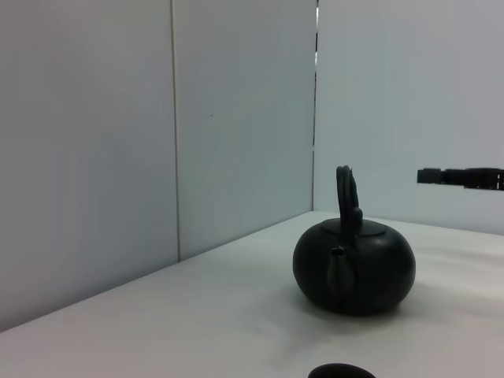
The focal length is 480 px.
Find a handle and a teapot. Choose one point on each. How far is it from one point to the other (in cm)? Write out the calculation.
Handle: pixel (346, 198), depth ≈ 49.0 cm
Teapot: pixel (354, 268), depth ≈ 47.9 cm
Offset in the image plane ≈ 7.1 cm
Depth offset = 49.0 − 47.9 = 1.1 cm
Total distance = √(offset in the image plane² + depth offset²) = √(7.1² + 1.1²) = 7.2 cm
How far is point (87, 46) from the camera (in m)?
0.545
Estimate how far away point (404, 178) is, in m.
0.908
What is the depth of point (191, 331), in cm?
48.8
